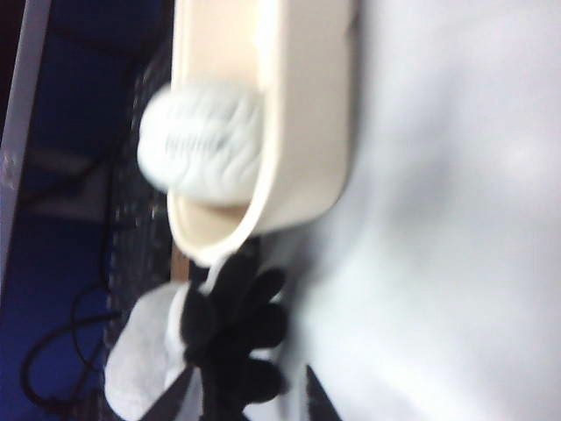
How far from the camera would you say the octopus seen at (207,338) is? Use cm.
14.4 centimeters.

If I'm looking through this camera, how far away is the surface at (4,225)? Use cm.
Looks like 31.1 centimeters.

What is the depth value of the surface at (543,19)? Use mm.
Approximately 103 millimeters.

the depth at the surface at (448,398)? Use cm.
The surface at (448,398) sits about 11.1 centimeters away.

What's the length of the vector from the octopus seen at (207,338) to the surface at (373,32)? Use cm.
I get 13.7 centimeters.

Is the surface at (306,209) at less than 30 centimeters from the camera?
Yes.

